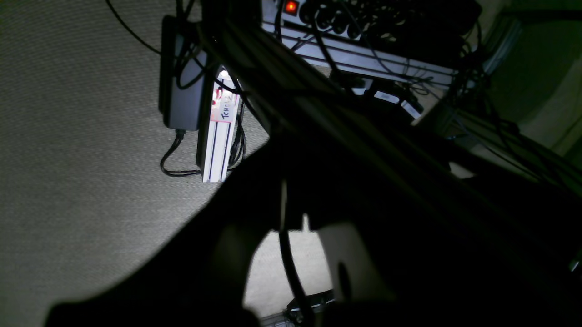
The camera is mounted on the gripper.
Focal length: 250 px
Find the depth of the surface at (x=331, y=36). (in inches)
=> 21.2 inches
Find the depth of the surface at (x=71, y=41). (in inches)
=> 18.2 inches
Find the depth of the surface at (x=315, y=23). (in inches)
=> 20.0 inches
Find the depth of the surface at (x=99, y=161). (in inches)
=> 23.7 inches
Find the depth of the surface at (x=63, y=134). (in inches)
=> 21.4 inches
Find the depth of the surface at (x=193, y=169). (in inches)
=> 27.8 inches
